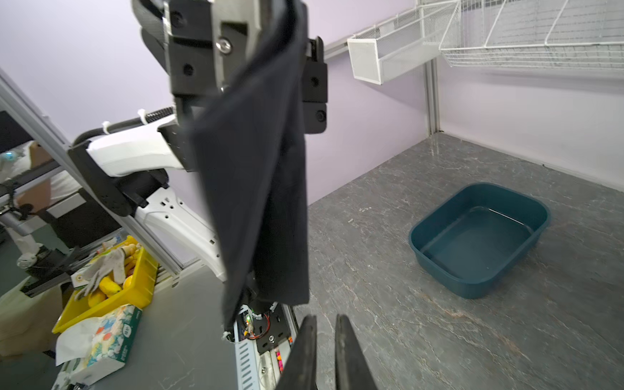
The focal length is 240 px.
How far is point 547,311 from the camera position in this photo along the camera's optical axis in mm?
368

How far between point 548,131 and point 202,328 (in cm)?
95.8

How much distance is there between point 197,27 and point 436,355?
0.490 m

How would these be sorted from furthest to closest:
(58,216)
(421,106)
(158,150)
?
(421,106) > (58,216) > (158,150)

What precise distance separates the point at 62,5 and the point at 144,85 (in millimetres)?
172

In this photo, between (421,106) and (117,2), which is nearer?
(117,2)

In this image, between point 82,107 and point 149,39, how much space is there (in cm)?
53.1

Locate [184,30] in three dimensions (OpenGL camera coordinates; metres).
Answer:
(-0.071, 0.087, -0.138)

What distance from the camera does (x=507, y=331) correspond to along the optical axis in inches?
14.56

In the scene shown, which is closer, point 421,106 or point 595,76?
point 595,76

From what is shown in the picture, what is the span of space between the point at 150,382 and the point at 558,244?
0.863 metres

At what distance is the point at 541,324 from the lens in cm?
35.9

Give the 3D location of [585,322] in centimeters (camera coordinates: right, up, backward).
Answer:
(41.0, -18.0, -34.1)

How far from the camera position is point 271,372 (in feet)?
1.507

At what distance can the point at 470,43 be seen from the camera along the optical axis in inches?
24.59

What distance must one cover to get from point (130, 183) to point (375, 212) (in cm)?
55.0

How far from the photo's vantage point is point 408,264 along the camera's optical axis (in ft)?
1.710

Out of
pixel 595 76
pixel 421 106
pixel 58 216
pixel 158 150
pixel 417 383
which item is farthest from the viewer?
pixel 421 106

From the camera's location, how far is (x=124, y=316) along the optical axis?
647mm

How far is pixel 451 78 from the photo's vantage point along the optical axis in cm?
76.6

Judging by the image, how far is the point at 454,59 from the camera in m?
0.569

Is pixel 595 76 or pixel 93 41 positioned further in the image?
pixel 93 41

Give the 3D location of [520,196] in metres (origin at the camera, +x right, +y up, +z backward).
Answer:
(0.423, -0.002, -0.466)
